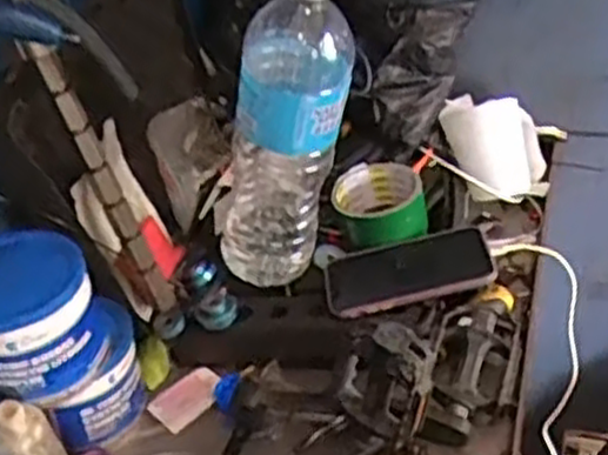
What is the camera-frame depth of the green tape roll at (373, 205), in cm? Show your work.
Edge pixels: (332, 205), (426, 206)
True size across the line of sight ~ 9.3 cm
Size in the image = sqrt((426 - 332)**2 + (206 - 205)**2) = 94 px
Focal length ~ 890 px
Depth = focal length * true size / size in the image = 890 * 9.3 / 94 = 88.1 cm
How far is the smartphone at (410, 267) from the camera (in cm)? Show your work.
Edge pixels: (325, 293), (490, 252)
True size across the line of sight ~ 15.5 cm
Size in the image = sqrt((490 - 325)**2 + (293 - 252)**2) = 170 px
Depth = focal length * true size / size in the image = 890 * 15.5 / 170 = 81.1 cm
